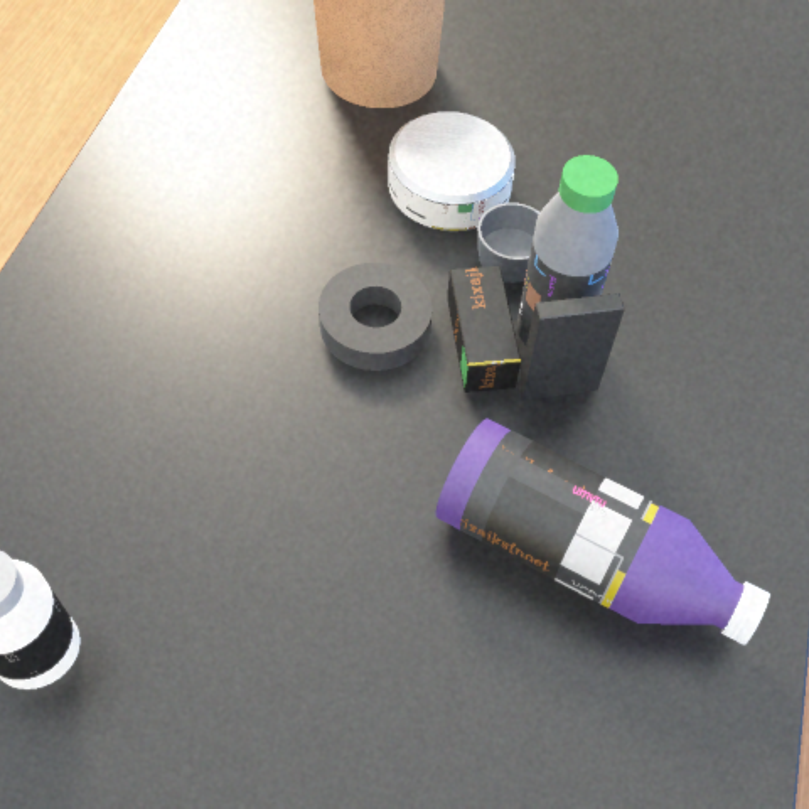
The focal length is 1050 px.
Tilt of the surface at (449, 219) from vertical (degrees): 0
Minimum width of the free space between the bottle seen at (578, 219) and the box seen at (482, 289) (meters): 0.009
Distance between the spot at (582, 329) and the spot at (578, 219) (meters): 0.062
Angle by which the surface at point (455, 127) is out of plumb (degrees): 90
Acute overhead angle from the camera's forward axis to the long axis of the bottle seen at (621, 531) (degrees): 62
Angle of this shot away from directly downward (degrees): 32
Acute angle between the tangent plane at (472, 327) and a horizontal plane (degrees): 0
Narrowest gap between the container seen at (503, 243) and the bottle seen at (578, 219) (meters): 0.014
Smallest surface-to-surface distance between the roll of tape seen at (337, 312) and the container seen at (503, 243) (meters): 0.047
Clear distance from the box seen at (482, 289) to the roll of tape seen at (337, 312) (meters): 0.013
